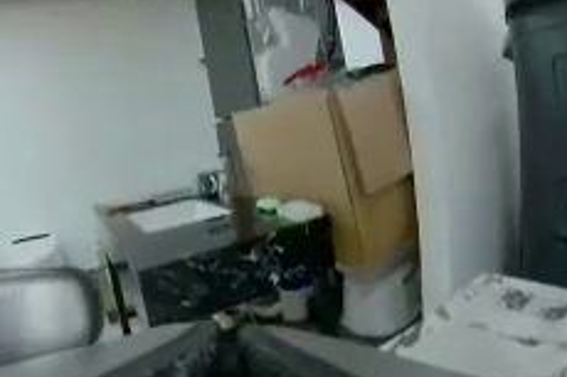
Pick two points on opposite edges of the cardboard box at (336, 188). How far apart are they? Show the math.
Physical size ≈ 45.9 cm
Edge pixels: (312, 91), (355, 266)
Apparent size = √((355 - 312)² + (266 - 91)²) = 180 px
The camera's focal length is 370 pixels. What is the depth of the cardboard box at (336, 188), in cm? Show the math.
Depth = focal length · physical size / apparent size = 370 · 45.9 / 180 = 94.3 cm
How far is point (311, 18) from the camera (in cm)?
172.1
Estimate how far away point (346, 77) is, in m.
1.327
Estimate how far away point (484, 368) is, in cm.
38.2
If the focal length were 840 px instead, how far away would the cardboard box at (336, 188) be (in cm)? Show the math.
Depth = focal length · physical size / apparent size = 840 · 45.9 / 180 = 214.2 cm
